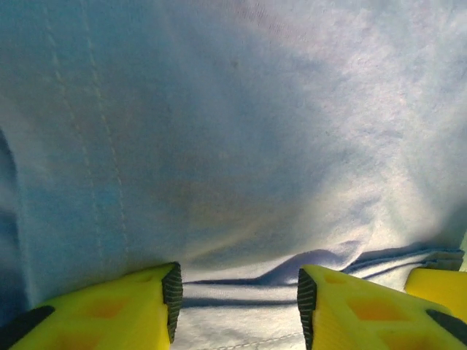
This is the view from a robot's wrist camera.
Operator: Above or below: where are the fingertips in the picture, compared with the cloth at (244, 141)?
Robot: Below.
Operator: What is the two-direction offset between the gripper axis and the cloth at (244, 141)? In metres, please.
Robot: 0.002 to the right, 0.039 up
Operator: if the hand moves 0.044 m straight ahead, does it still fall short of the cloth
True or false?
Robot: False.
